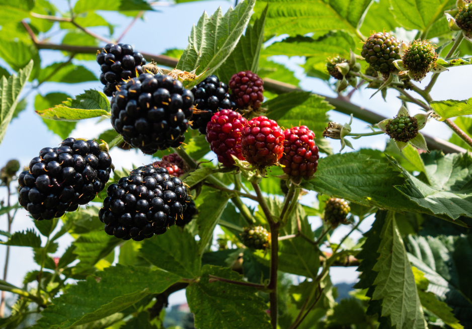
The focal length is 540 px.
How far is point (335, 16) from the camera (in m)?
0.230
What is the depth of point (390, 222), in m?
0.187
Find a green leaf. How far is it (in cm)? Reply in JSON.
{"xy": [245, 51], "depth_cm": 20.4}
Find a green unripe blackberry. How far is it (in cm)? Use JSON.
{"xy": [381, 52], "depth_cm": 17.6}
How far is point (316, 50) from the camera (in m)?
0.243
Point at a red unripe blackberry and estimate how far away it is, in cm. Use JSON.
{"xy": [226, 136], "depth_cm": 16.7}
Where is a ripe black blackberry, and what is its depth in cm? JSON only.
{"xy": [63, 178], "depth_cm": 13.9}
